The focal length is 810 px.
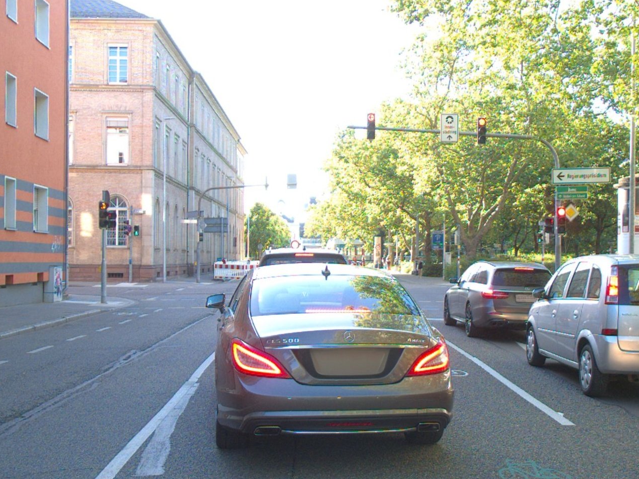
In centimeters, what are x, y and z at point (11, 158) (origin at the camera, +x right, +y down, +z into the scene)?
(-847, -212, 2248)

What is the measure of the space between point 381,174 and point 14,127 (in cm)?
4613

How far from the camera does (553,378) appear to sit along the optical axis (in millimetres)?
10618

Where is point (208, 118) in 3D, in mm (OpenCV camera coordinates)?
(-8967, -9350, 66157)

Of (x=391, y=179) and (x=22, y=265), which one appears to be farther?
(x=391, y=179)

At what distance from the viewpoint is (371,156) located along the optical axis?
73.4m

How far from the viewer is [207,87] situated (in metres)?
60.7

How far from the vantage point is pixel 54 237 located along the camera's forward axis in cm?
2616

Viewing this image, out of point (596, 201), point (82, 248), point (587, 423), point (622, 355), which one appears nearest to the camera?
point (587, 423)

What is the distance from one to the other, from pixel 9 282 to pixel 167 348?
10813 mm

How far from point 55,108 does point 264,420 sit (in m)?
22.7

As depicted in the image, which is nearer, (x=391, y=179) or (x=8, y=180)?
(x=8, y=180)

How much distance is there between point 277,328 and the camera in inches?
221

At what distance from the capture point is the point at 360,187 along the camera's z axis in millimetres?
73983

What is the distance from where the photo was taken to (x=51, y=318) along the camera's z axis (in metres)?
19.4

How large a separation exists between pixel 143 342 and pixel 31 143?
11.4 m

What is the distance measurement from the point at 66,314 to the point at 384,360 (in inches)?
659

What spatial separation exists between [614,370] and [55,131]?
21.4 meters

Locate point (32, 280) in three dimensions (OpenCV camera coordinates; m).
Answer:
(-8.48, 1.15, 24.09)

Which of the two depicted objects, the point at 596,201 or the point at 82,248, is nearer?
the point at 82,248

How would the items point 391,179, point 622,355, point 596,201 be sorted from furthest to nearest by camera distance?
point 391,179, point 596,201, point 622,355

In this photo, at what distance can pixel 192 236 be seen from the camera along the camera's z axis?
2233 inches

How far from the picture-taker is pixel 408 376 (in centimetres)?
568
